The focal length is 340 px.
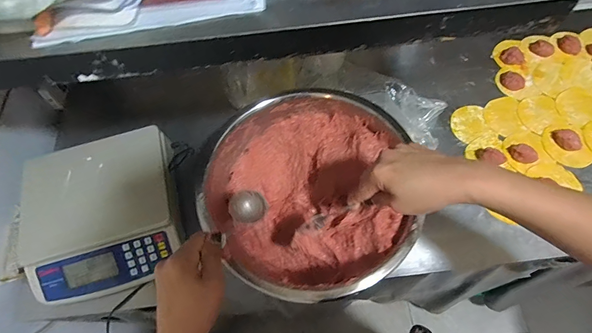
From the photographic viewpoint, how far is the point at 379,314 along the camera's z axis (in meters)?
1.174

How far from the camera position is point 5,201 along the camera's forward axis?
0.517m

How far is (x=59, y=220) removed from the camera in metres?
0.495

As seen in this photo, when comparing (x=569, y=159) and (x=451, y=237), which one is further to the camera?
(x=451, y=237)

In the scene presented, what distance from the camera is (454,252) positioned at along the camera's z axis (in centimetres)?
86.0

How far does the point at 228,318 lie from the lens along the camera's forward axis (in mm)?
1107

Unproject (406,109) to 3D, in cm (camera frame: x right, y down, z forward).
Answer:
(18.7, -9.6, 56.6)

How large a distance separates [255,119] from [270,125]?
4.0 cm

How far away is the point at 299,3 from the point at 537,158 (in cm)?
46.8

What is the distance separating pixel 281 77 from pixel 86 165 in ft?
1.103

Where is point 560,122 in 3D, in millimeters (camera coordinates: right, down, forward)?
(460, -77, 578)

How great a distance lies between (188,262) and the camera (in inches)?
12.76

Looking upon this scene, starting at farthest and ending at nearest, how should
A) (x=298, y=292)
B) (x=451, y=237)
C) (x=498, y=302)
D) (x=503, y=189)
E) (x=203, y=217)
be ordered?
(x=498, y=302) > (x=451, y=237) > (x=203, y=217) > (x=298, y=292) > (x=503, y=189)

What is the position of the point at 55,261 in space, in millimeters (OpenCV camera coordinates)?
(-338, 133, 479)

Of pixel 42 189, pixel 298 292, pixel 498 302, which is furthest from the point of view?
pixel 498 302

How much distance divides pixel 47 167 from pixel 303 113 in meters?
0.391

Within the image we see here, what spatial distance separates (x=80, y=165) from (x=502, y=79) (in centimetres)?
73.4

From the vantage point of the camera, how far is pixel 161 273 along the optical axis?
1.042 ft

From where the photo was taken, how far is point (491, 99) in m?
0.612

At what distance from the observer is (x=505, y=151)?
555 mm

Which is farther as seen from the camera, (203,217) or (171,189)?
(171,189)

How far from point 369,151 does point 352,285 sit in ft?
0.624

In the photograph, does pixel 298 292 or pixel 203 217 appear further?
pixel 203 217
